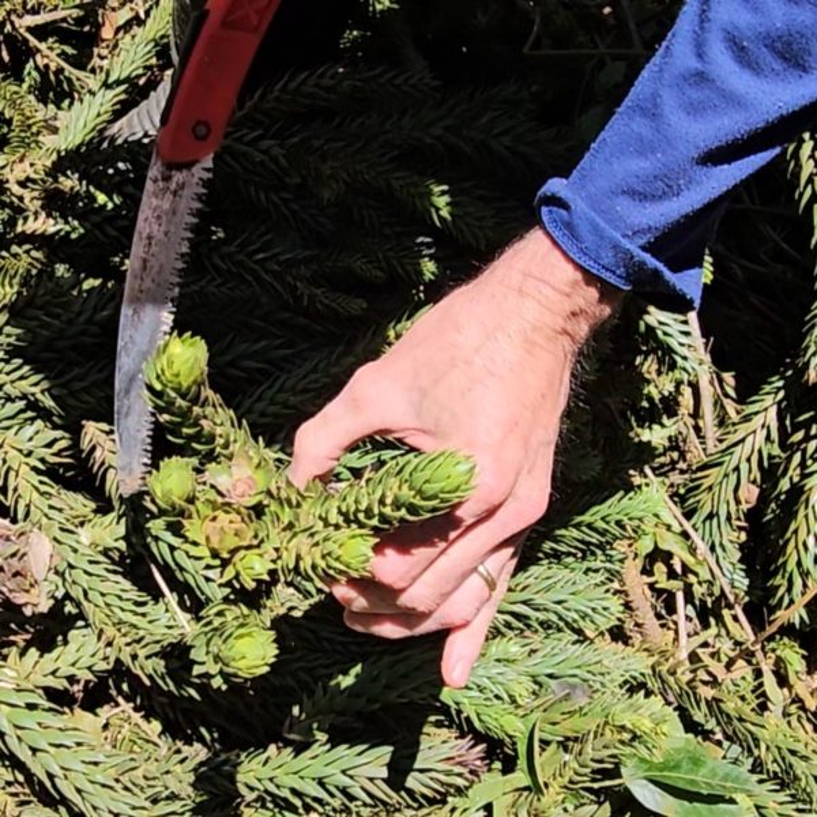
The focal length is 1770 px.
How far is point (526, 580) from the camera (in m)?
1.111
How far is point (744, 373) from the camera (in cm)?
130.6
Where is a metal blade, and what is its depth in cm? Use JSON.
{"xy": [150, 301], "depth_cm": 100.1}
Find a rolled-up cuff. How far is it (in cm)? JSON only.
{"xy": [613, 251], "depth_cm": 86.5}
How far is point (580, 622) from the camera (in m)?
1.111
